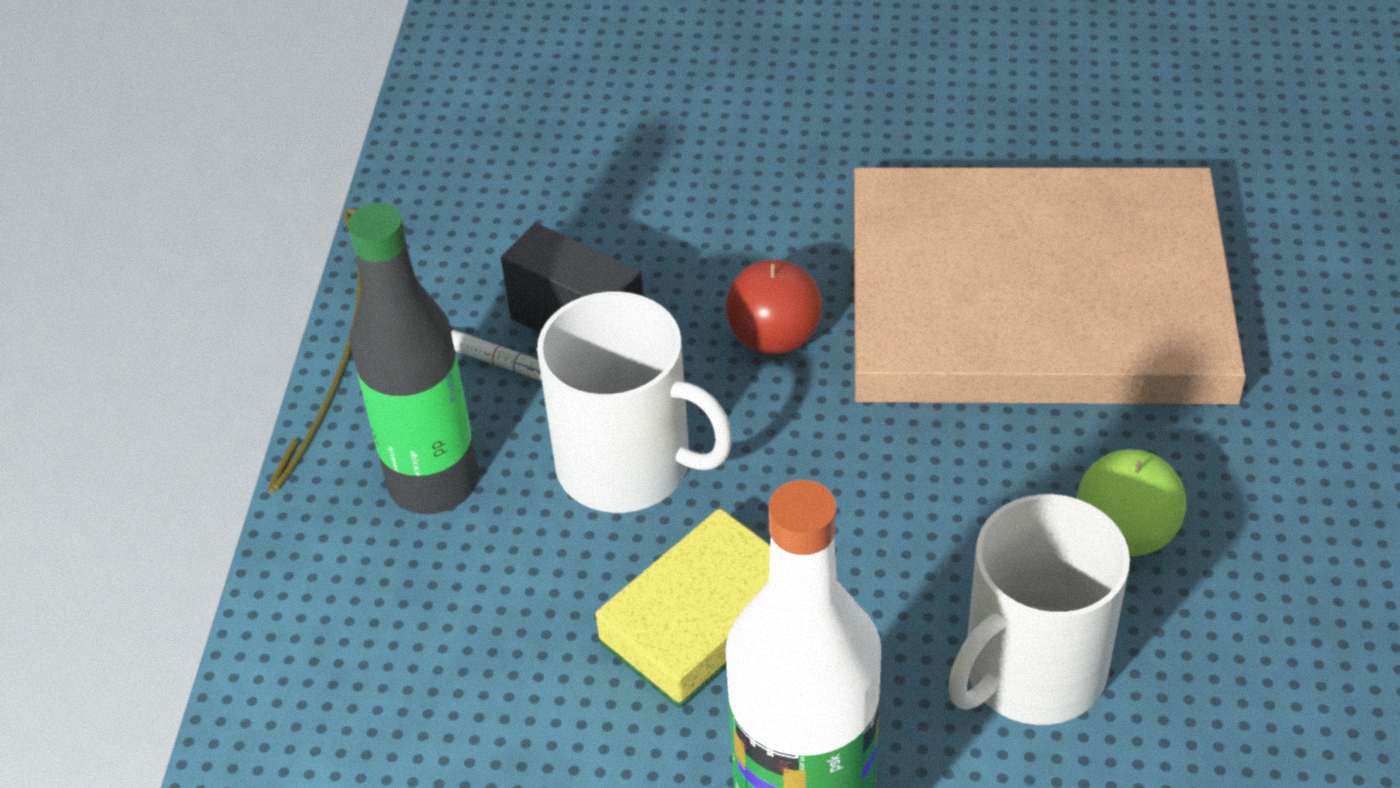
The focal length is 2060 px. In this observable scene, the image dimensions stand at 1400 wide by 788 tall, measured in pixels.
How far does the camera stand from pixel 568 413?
124.6 cm

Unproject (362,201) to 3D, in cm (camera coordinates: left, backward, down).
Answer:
(24.6, -150.4, -14.0)

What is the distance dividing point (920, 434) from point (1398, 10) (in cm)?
57.2

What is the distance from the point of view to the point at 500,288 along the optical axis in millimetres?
1440

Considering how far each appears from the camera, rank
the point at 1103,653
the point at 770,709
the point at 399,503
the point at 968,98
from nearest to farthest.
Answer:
the point at 770,709
the point at 1103,653
the point at 399,503
the point at 968,98

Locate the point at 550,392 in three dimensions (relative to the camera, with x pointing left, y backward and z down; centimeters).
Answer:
(9.0, -124.8, -0.1)

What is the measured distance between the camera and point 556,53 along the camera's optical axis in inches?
63.12

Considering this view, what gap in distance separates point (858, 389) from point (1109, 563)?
0.243 m

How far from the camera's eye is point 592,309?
4.214 ft

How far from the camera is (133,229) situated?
265.4 centimetres

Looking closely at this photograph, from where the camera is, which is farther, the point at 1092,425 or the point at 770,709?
the point at 1092,425

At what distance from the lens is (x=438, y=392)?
1235 millimetres

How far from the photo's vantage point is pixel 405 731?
1208 millimetres

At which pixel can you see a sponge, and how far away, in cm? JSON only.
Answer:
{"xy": [686, 607], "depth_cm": 121.7}

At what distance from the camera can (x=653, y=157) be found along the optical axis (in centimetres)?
152.1

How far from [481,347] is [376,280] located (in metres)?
0.221

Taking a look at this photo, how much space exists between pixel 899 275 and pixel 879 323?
0.046m

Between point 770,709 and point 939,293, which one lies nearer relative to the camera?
point 770,709
